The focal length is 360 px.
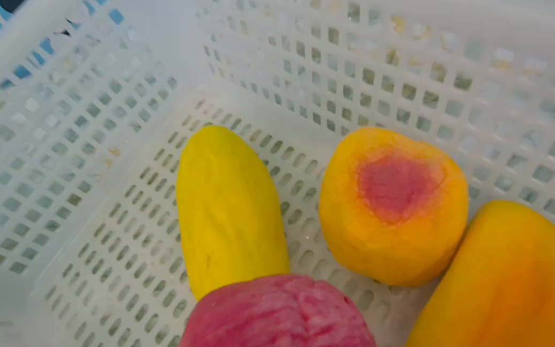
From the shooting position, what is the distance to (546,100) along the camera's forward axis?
130 mm

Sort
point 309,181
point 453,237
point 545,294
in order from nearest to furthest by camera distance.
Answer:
point 545,294, point 453,237, point 309,181

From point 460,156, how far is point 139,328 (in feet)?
0.648

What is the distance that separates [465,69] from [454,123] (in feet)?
0.087

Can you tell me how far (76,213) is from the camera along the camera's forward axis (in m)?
0.251

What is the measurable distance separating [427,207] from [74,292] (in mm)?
222

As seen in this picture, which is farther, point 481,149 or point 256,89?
point 256,89

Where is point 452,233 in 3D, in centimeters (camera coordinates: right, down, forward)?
(7.0, 2.3, 14.5)

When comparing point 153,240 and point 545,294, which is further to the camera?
point 153,240

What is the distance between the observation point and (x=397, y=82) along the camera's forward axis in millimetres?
168

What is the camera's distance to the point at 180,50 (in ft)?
0.826

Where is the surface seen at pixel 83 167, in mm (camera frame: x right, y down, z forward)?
(-134, -4, 247)

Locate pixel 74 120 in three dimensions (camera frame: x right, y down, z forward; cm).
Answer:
(-13.1, -3.2, 23.1)

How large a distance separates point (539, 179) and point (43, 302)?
293mm

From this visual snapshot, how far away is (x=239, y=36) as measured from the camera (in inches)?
8.53

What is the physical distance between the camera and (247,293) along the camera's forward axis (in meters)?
0.095

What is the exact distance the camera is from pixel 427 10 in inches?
5.44

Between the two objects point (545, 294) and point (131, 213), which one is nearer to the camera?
point (545, 294)

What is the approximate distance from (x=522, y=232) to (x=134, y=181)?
0.234m

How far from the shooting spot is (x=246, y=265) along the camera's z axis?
15.9 cm

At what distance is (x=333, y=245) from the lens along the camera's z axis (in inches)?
6.47

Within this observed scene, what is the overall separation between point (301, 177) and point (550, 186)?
4.85 inches

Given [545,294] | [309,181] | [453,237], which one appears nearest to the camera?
[545,294]
